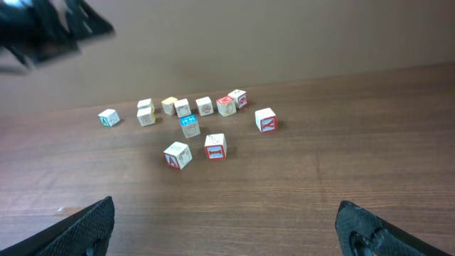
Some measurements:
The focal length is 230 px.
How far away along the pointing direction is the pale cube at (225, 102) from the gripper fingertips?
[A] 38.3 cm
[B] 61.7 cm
A

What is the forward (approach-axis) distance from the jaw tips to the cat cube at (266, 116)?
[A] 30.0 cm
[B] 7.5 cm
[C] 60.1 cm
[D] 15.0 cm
A

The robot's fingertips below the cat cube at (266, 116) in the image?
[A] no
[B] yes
B

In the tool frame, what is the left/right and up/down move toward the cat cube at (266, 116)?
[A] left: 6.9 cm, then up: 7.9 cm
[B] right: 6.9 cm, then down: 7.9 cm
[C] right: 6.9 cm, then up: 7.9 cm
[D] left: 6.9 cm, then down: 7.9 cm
B

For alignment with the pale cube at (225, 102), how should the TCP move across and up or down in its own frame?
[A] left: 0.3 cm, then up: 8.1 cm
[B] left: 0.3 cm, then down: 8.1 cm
B

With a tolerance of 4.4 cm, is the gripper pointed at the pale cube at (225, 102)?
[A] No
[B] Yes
A

